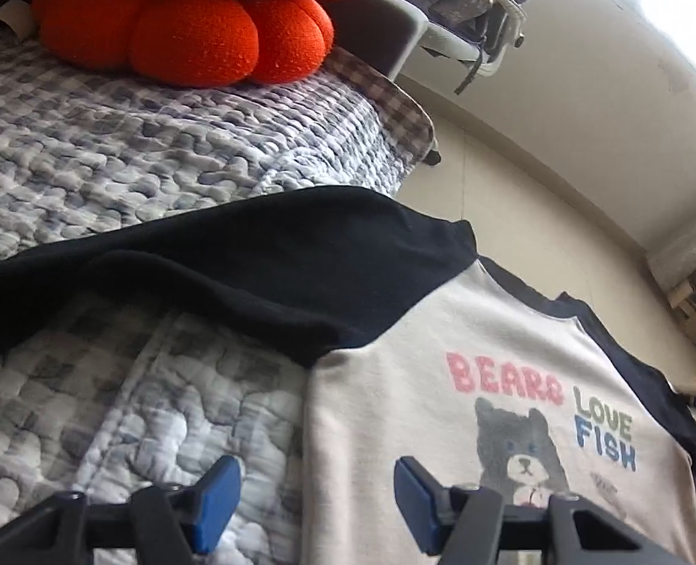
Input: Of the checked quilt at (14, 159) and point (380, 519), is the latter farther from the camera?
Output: no
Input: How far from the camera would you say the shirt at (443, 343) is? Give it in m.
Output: 0.281 metres, roughly.
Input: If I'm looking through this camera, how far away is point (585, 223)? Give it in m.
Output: Estimated at 2.129 metres.
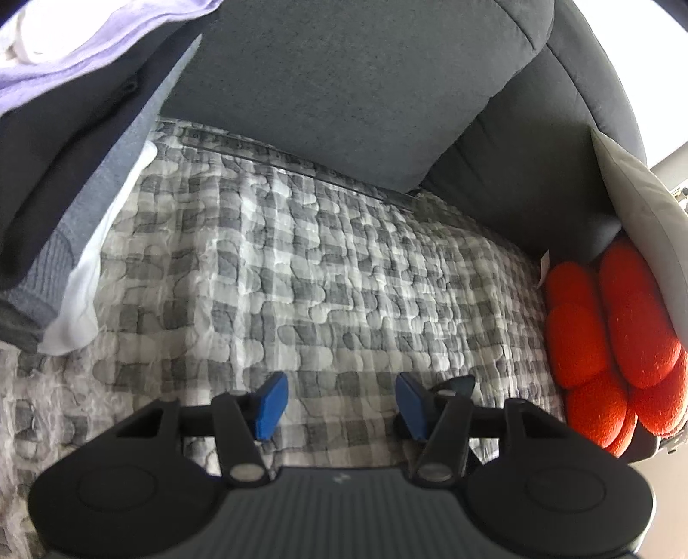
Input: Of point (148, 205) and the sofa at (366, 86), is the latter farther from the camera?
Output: yes
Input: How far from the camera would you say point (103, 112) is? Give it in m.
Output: 0.070 metres, roughly.
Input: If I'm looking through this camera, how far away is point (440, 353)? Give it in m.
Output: Estimated at 0.285 metres.
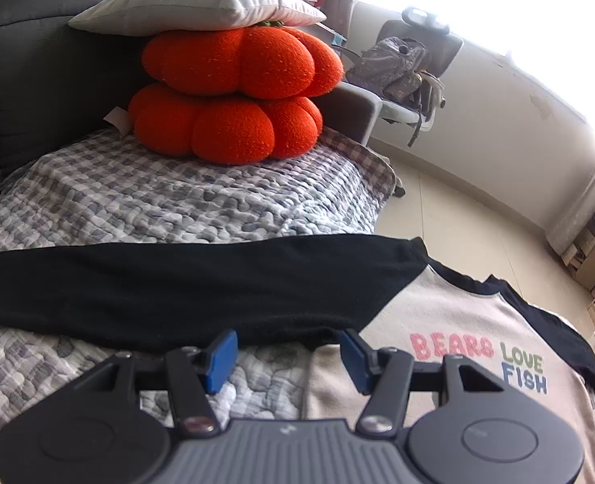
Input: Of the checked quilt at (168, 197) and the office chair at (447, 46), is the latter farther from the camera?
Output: yes
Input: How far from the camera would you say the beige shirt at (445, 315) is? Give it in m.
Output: 0.284 metres, roughly.
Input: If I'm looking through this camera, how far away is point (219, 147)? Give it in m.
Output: Estimated at 0.426 metres.
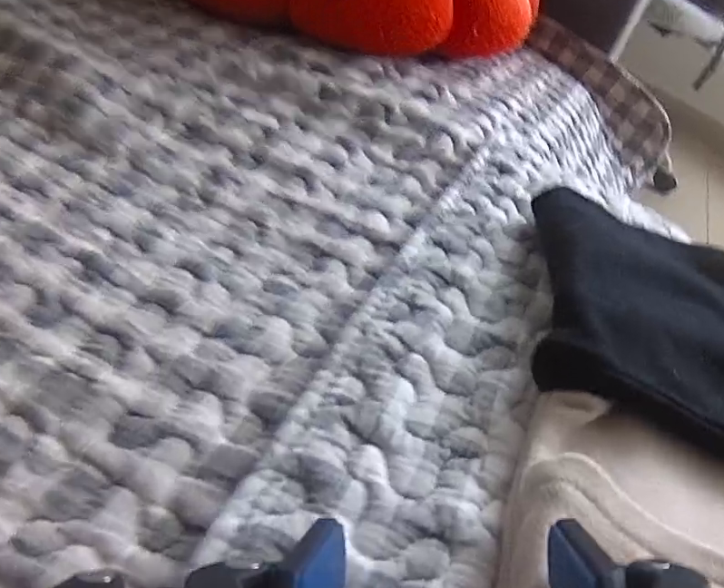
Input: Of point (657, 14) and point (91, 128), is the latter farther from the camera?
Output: no
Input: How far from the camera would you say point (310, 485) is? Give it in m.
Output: 0.199 metres, roughly.
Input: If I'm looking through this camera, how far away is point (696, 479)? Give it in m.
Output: Estimated at 0.231 metres.
